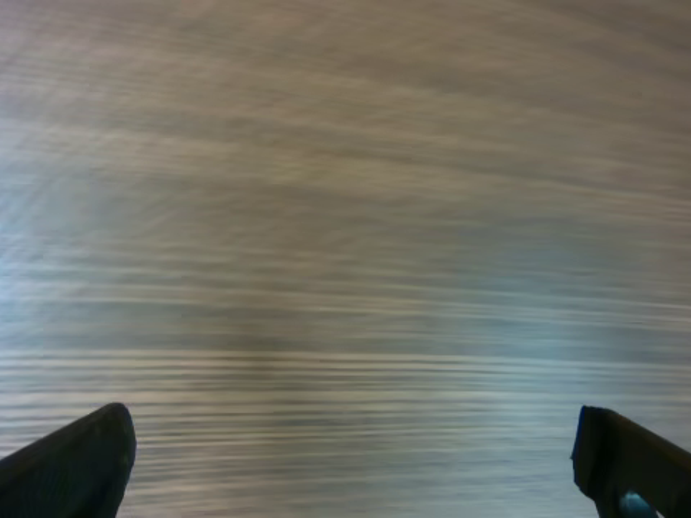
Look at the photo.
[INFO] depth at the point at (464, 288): 6.5in
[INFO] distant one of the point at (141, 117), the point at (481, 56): the point at (481, 56)
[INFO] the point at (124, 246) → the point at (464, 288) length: 4.4in
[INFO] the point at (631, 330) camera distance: 7.1in
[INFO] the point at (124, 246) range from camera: 5.5in
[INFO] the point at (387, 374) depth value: 6.2in
